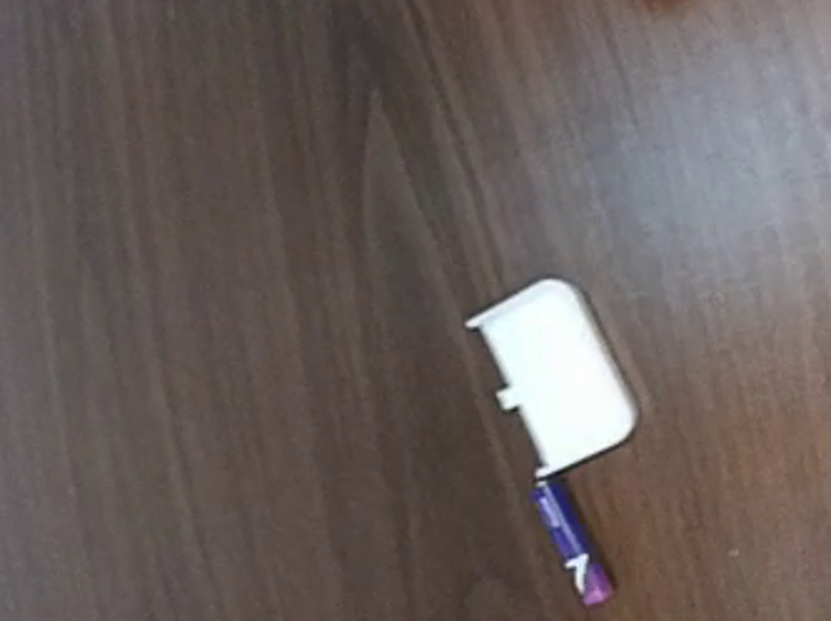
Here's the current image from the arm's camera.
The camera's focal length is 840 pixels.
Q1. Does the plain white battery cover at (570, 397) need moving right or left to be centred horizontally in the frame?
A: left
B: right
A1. A: left

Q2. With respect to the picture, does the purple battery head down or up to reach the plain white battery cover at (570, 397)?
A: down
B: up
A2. B: up

